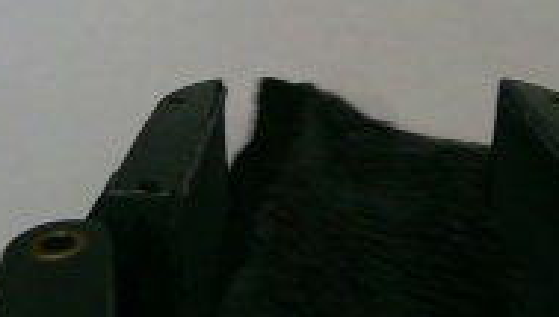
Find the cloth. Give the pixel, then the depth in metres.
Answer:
(359, 297), 0.118 metres

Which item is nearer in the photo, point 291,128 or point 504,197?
point 504,197

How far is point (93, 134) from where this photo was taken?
167 mm

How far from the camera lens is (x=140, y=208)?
71mm

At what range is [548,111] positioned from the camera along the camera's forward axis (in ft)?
0.28

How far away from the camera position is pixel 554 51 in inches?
6.36

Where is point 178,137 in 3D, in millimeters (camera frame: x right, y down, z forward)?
(-13, -3, 84)

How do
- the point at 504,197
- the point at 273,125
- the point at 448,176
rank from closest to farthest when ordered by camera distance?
the point at 504,197
the point at 448,176
the point at 273,125

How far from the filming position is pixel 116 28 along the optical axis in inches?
7.18

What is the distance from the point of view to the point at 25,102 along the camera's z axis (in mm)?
174

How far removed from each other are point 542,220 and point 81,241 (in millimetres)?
57

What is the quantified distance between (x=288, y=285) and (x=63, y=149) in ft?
0.25

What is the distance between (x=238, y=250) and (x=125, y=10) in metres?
0.09

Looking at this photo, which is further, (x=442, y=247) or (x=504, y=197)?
(x=442, y=247)

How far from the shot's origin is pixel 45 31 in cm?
18.5

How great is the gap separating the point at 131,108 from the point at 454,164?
0.273 feet

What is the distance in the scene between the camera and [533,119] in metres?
0.09

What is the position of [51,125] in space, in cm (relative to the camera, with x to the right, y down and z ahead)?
(-5.9, -0.9, 17.0)
